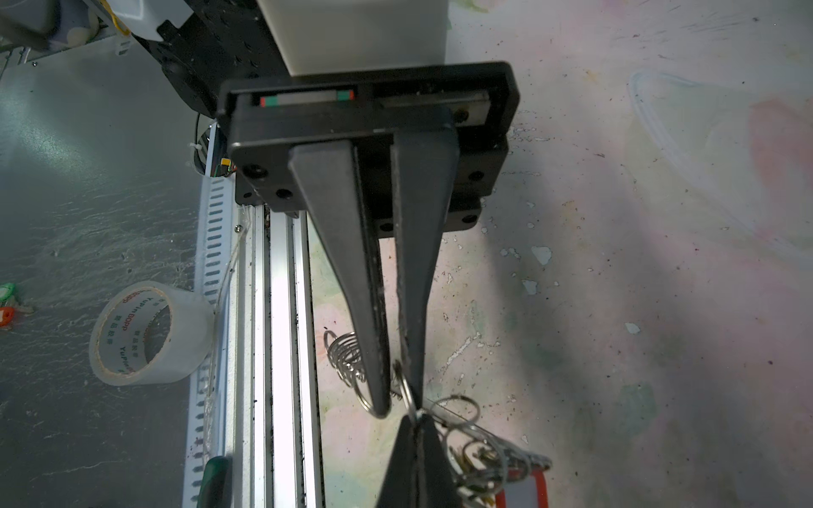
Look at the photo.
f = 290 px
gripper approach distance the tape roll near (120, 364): 15.4 centimetres
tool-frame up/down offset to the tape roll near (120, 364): Down: 12.1 centimetres
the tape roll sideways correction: Left: 28.9 centimetres
